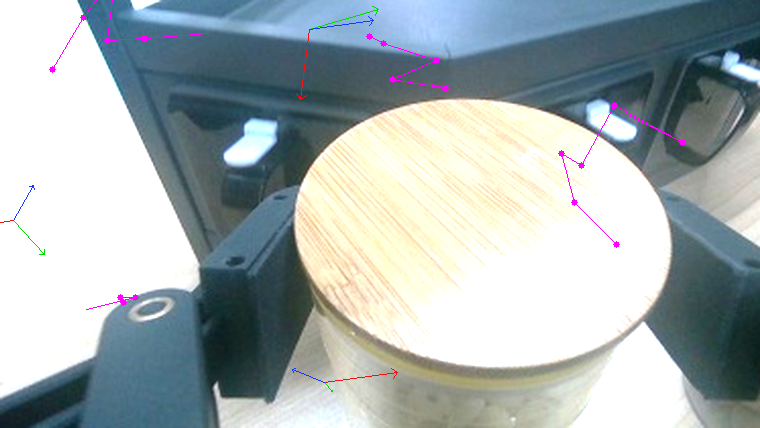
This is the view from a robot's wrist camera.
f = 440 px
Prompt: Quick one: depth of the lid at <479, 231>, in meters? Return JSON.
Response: {"answer_m": 0.071}

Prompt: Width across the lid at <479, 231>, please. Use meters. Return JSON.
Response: {"answer_m": 0.059}

